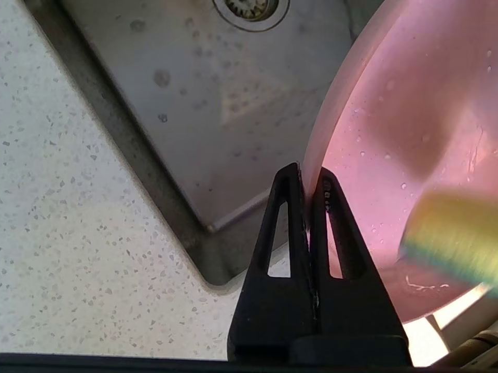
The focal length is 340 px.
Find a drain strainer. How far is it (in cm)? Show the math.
Location: (254, 16)
Opposite edges: (221, 16), (284, 16)
Size in pixels = 284 - 221 = 63 px
Actual size ≈ 9.7 cm
Distance = focal length * actual size / size in pixels = 340 * 9.7 / 63 = 52.3 cm
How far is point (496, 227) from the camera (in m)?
0.13
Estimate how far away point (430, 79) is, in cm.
14.9
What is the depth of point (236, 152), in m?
0.48
